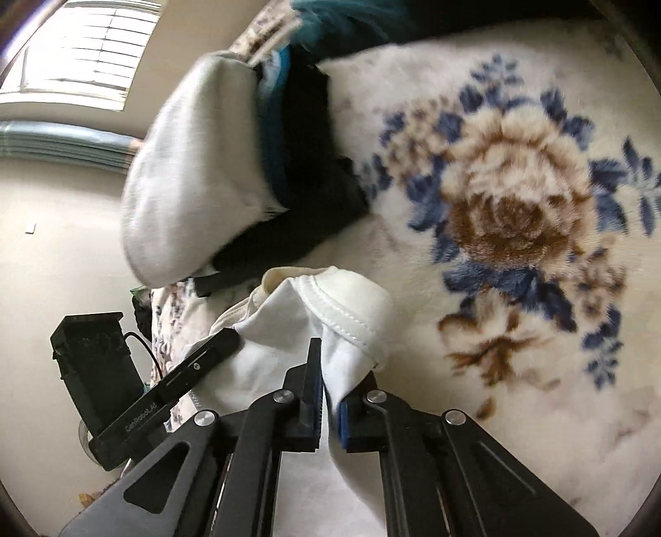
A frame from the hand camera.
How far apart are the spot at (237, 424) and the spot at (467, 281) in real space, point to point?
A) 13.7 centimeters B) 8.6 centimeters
A
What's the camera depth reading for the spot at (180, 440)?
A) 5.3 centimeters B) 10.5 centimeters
A
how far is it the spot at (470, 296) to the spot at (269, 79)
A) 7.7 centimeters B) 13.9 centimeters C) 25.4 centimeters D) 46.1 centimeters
C
